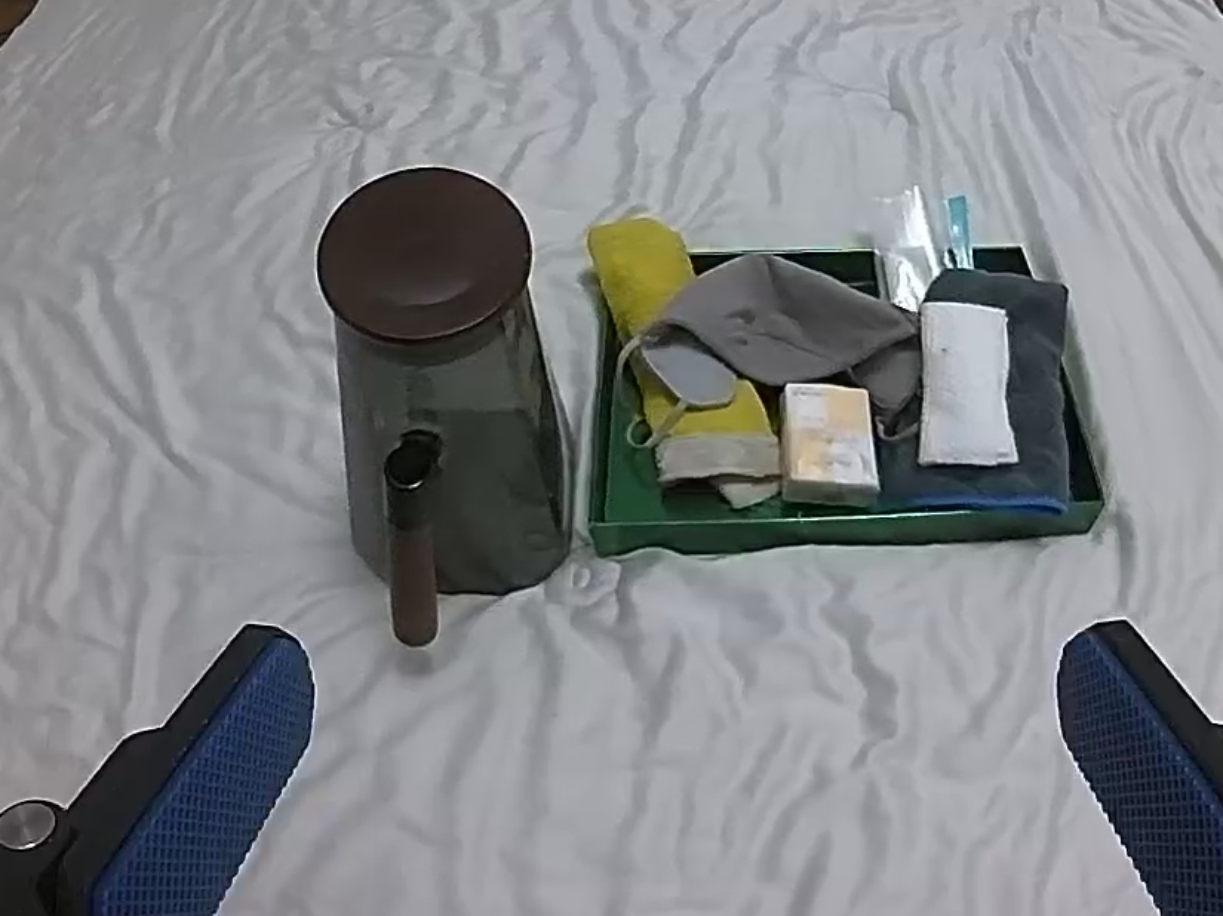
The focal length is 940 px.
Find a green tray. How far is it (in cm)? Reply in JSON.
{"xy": [820, 528], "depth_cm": 51.6}
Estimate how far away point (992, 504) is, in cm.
51.0
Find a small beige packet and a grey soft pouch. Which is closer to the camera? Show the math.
Small beige packet: at (830, 446), depth ≈ 54.0 cm
Grey soft pouch: at (790, 313), depth ≈ 62.0 cm
Depths: 54.0 < 62.0
Closer to the camera: small beige packet
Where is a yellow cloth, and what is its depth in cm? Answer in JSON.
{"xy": [657, 291], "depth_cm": 62.1}
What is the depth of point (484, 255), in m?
0.376
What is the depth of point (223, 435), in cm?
57.8
